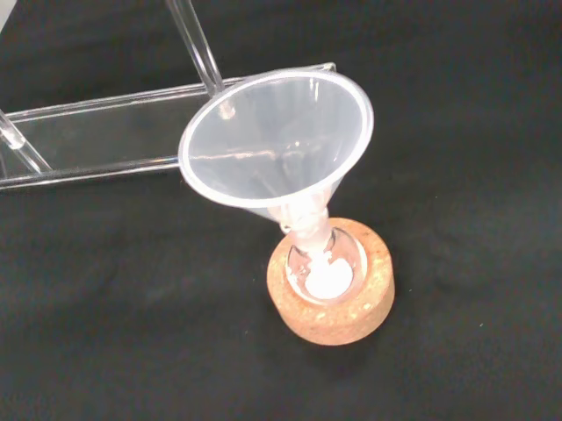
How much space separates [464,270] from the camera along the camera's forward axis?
0.349m

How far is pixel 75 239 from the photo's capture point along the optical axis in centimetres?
44.1

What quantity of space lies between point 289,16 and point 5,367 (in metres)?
0.416

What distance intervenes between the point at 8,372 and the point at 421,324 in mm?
285

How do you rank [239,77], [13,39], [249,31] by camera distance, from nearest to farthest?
[239,77], [249,31], [13,39]

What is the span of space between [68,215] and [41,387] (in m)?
0.150

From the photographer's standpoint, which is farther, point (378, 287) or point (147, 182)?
point (147, 182)

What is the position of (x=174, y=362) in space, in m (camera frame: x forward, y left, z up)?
(0.355, 0.072, -0.100)

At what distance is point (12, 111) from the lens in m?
0.569

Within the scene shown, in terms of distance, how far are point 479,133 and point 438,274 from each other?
0.421 ft

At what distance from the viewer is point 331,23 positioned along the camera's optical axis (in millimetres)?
539

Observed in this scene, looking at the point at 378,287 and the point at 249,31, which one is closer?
the point at 378,287

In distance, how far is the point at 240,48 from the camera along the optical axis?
1.798ft

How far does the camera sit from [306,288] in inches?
12.84

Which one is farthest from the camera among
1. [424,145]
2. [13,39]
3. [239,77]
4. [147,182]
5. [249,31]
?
[13,39]

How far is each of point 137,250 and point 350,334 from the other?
18.6cm

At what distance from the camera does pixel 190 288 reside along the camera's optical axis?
387 mm

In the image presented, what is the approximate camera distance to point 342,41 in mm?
518

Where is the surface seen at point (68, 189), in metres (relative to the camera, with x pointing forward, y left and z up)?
(0.478, 0.190, 0.019)

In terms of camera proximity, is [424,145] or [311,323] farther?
[424,145]

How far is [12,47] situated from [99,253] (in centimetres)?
36.7

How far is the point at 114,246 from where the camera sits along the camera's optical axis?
426 mm

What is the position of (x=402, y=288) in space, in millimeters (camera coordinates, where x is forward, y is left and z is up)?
(351, -78, -51)
